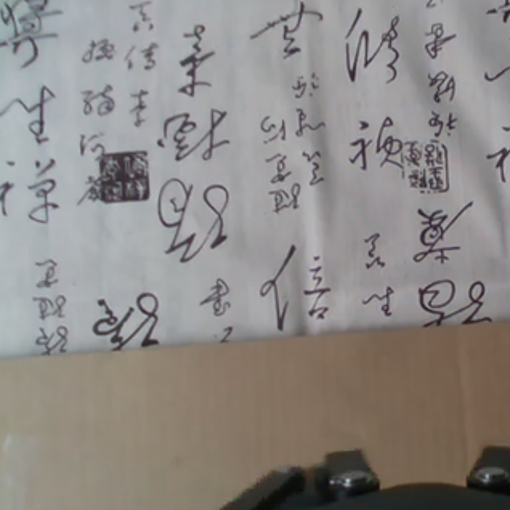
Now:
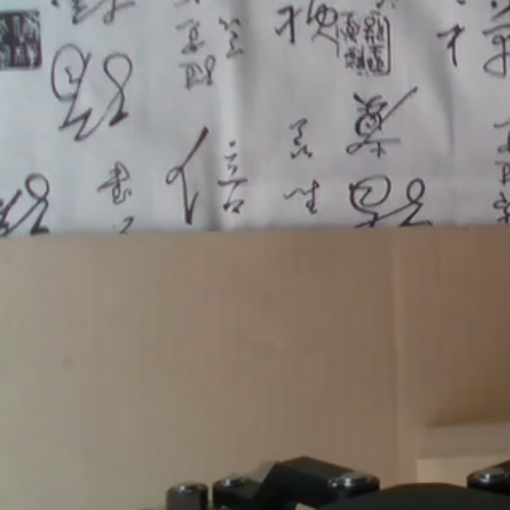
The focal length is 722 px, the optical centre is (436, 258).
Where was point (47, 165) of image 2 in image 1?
[156, 285]
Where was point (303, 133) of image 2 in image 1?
[377, 246]
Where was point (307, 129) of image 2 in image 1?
[379, 242]
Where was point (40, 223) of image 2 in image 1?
[150, 336]
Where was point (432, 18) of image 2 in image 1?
[482, 143]
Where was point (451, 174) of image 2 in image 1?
[506, 275]
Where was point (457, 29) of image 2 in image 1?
[504, 152]
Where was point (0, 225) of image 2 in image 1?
[115, 339]
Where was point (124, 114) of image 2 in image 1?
[223, 237]
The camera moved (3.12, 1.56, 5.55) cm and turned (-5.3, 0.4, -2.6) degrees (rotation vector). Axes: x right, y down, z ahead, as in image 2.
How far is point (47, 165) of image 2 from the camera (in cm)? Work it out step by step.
Match in image 1: (156, 285)
Lens distortion: small
Corrected for the turn = (156, 285) rotated by (5.3, -0.4, 2.6) degrees = (150, 205)
Shift in x = 150 - 47 = 103 px
Pixels from centre = 150 - 436 = -286 px
Depth = (focal length × move right - pixels from centre × move ahead) / shift = (722 × 3.12 - (-286) × 5.55) / 103 = (2252.64 - (-1587.3)) / 103 = 3839.94 / 103 = 37.3 cm
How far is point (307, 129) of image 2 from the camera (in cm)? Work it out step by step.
Match in image 1: (379, 242)
Lens distortion: small
Corrected for the turn = (379, 242) rotated by (5.3, -0.4, 2.6) degrees = (376, 172)
Shift in x = 376 - 307 = 69 px
Pixels from centre = 376 - 436 = -60 px
Depth = (focal length × move right - pixels from centre × move ahead) / shift = (722 × 3.12 - (-60) × 5.55) / 69 = (2252.64 - (-333)) / 69 = 2585.64 / 69 = 37.5 cm
